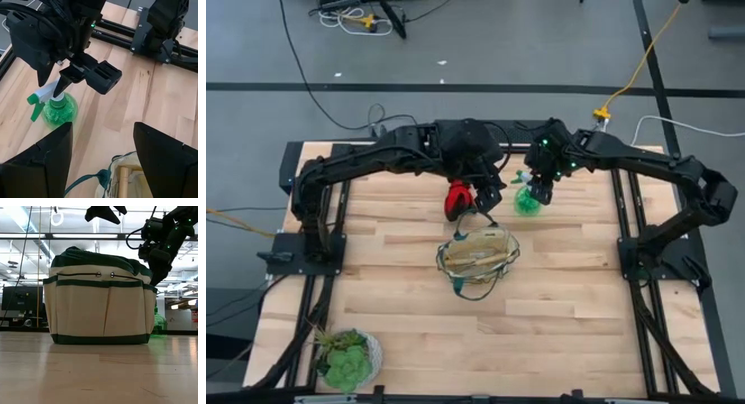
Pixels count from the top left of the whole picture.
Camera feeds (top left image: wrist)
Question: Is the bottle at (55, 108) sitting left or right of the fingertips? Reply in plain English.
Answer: The bottle at (55, 108) lies to the gripper's left.

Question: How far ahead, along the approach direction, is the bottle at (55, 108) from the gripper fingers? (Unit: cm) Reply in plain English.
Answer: Measured along the approach axis, the fingertips are short of the bottle at (55, 108) by 24.0 cm.

